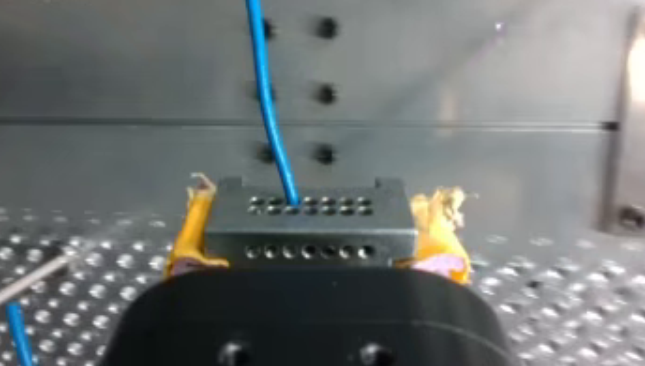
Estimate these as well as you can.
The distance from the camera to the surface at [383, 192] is 12.4 cm.
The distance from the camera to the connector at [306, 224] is 11.3 cm.
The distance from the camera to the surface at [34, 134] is 31.2 cm.
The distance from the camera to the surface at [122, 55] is 28.9 cm.
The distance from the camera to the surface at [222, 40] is 27.7 cm.
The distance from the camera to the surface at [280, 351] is 7.3 cm.
